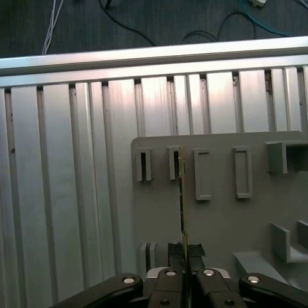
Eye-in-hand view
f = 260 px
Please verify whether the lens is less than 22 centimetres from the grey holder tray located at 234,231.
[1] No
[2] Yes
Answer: [1] No
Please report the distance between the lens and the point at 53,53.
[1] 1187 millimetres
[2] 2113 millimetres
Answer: [1] 1187 millimetres
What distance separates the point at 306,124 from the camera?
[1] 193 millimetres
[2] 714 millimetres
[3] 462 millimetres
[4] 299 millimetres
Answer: [4] 299 millimetres
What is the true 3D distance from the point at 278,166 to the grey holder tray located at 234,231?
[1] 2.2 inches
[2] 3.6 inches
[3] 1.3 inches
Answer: [2] 3.6 inches
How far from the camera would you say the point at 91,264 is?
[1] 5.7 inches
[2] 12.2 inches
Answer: [2] 12.2 inches
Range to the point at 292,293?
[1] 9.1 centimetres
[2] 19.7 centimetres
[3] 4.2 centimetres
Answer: [1] 9.1 centimetres
